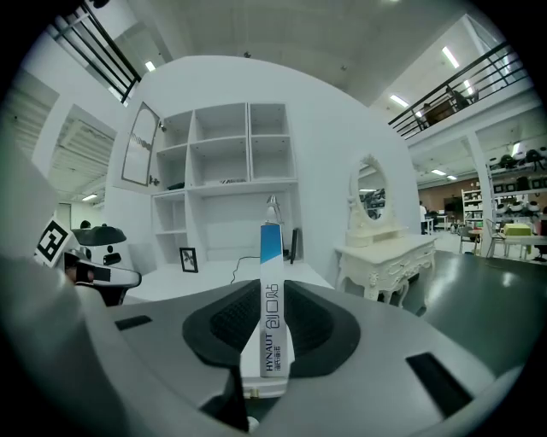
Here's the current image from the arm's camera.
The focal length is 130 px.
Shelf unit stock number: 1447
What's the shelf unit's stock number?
1447
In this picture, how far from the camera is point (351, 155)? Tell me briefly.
It's about 105.5cm away.
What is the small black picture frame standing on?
the white desk
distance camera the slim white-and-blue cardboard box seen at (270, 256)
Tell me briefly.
About 11.6cm from the camera.
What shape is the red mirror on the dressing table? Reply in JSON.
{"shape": "oval", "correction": "the mirror's frame is white, not red"}
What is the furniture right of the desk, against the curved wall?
a white dressing table
